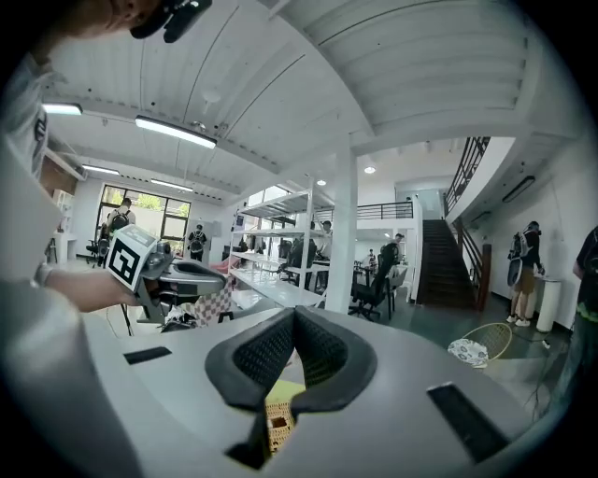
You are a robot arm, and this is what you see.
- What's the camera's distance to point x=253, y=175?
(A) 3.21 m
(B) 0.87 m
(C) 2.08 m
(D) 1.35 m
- A
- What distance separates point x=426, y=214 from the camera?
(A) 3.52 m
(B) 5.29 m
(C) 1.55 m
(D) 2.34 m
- B
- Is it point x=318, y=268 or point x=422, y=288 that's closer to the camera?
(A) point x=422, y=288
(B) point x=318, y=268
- B
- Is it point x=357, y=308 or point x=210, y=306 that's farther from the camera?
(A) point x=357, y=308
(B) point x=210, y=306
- A
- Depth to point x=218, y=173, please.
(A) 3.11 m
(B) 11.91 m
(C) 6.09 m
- A
